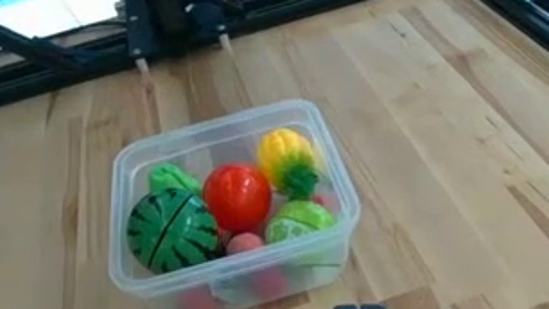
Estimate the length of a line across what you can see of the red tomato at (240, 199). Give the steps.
Real size ≈ 5.5 cm
Edge pixels: (221, 166), (257, 226)
Apparent size = √((257 - 221)² + (226 - 166)²) = 70 px
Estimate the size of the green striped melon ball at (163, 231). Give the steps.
Real size ≈ 5.9 cm
Edge pixels: (128, 241), (213, 217)
Apparent size = √((213 - 128)² + (241 - 217)²) = 88 px
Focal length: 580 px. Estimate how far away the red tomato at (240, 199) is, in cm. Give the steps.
Distance = focal length × real size / apparent size = 580 × 5.5 / 70 = 45.6 cm
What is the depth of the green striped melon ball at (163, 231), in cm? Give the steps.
Distance = focal length × real size / apparent size = 580 × 5.9 / 88 = 38.9 cm
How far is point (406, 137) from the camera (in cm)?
52.7
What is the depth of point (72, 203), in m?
0.535
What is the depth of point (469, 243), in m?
0.426
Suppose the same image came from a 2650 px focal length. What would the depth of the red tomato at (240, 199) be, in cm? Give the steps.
Distance = focal length × real size / apparent size = 2650 × 5.5 / 70 = 208.2 cm
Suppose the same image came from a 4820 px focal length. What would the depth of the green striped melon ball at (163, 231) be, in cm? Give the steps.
Distance = focal length × real size / apparent size = 4820 × 5.9 / 88 = 323.2 cm
